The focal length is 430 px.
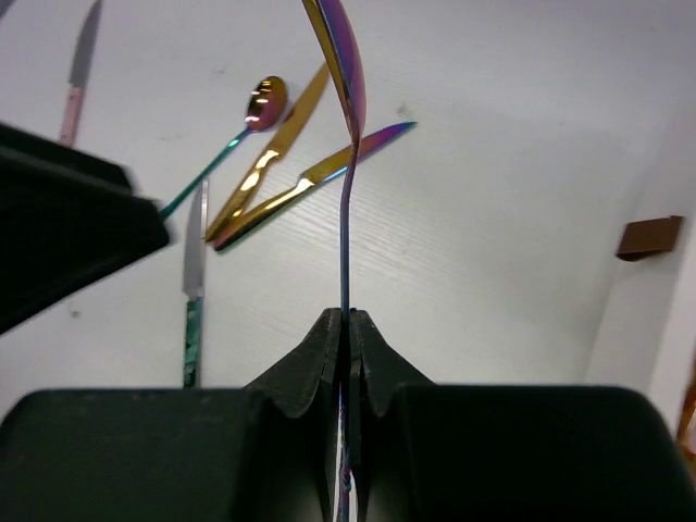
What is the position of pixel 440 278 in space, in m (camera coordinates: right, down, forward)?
(0.080, 0.016, 0.357)

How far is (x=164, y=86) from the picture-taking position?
43.7 cm

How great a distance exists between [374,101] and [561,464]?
41.0 centimetres

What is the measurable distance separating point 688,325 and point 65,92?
22.05 inches

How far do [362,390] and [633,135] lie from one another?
401 millimetres

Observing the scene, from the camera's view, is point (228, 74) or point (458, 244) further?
point (228, 74)

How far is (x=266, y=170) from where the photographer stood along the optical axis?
1.311ft

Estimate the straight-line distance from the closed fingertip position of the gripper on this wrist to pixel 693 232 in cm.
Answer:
18.0

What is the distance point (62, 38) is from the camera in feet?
1.54

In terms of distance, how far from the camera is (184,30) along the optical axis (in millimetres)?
452

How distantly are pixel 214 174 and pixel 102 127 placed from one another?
0.453 ft

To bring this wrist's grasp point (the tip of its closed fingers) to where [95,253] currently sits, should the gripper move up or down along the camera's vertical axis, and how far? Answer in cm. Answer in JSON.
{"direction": "up", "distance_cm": 2.2}

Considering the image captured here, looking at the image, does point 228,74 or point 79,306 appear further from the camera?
point 228,74

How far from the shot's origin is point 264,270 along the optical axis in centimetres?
37.7

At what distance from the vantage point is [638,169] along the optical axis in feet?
1.18

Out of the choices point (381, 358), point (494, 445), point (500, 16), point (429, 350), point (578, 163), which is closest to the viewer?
point (494, 445)

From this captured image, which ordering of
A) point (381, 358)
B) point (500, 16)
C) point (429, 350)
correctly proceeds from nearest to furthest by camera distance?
1. point (381, 358)
2. point (429, 350)
3. point (500, 16)

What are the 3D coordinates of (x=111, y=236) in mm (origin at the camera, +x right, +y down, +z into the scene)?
(-59, -6, 107)

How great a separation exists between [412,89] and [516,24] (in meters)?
0.12

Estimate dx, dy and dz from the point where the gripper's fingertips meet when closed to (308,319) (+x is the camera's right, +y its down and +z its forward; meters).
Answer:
(-0.030, 0.030, 0.212)

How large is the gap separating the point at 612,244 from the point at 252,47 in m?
0.39

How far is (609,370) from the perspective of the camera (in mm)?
233

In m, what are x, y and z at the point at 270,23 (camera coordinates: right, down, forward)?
(-0.077, -0.245, 0.442)

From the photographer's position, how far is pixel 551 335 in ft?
1.10

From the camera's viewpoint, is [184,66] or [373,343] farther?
[184,66]

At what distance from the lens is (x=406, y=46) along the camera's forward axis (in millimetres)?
416

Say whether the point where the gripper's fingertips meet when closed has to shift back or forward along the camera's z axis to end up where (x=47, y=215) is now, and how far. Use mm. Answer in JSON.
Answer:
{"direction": "back", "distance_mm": 50}
